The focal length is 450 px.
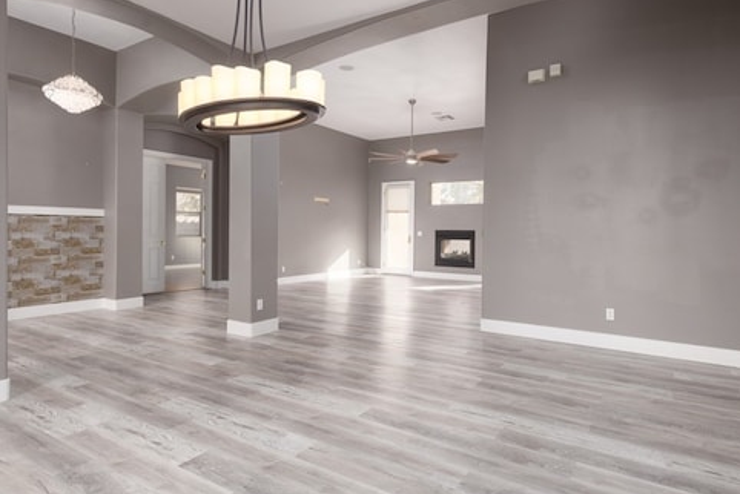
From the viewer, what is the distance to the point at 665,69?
4016 millimetres

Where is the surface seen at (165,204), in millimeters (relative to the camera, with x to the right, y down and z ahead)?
(-3729, -780, 8407)

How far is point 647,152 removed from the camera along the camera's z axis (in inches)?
162

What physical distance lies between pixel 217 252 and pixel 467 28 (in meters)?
6.42

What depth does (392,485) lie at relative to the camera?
2.05m

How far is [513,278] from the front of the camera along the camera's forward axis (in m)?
4.91

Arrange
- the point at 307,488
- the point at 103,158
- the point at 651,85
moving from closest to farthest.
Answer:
1. the point at 307,488
2. the point at 651,85
3. the point at 103,158

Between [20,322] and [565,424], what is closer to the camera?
[565,424]

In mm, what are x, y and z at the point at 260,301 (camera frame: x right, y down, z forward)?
(-1184, 590, 4976)

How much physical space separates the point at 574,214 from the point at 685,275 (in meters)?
1.12

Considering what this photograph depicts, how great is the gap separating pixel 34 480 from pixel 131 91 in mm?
5209

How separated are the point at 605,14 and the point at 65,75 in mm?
5925

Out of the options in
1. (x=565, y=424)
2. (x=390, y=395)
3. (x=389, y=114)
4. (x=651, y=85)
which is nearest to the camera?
(x=565, y=424)

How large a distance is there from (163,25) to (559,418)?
4.57 m

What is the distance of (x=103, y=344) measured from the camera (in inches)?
181

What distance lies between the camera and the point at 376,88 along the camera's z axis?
7.59 metres

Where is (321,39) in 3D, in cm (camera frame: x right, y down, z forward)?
(-46, -202, 433)

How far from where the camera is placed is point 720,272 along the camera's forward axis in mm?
3816

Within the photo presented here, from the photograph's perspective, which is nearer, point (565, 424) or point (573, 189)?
point (565, 424)

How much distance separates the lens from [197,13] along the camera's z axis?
13.2 feet

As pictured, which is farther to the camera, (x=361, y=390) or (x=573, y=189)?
(x=573, y=189)

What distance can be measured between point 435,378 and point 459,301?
401cm

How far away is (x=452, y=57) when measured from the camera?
6.11 m
